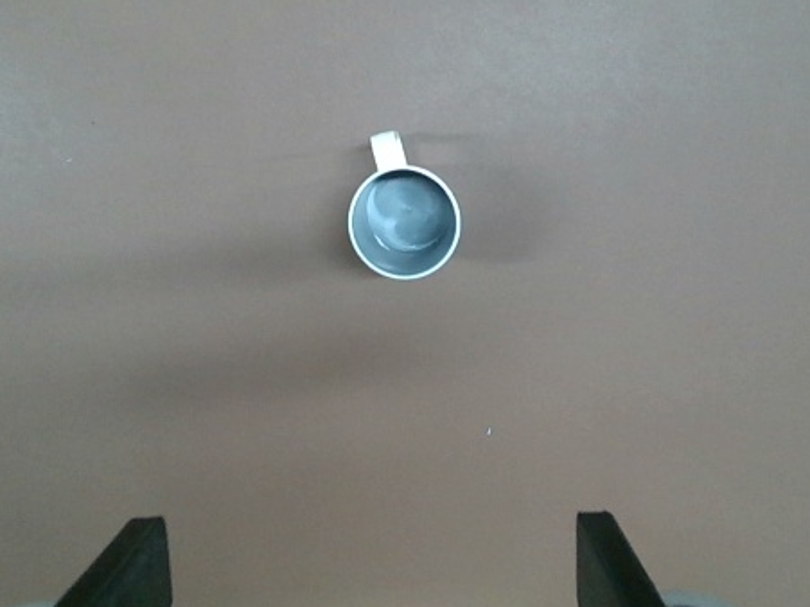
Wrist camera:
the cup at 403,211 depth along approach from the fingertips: 435 mm.
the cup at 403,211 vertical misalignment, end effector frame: 62 mm up.
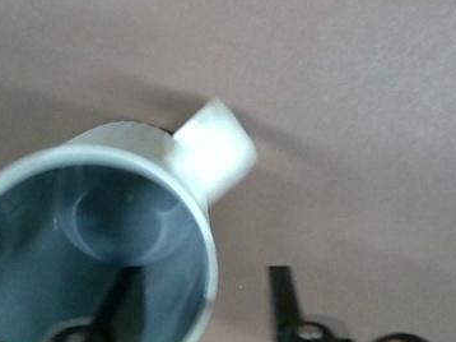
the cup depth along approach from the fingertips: 64 mm.
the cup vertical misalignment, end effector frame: 8 mm up.
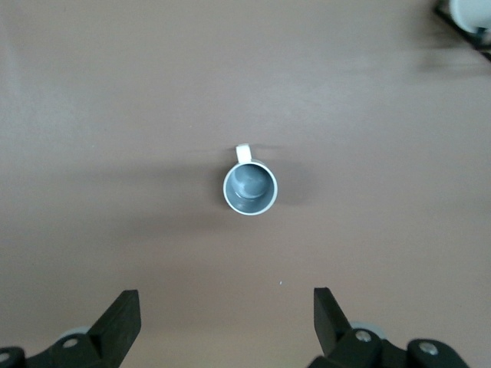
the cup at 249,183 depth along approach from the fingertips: 380 mm.
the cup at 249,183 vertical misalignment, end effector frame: 19 mm up.
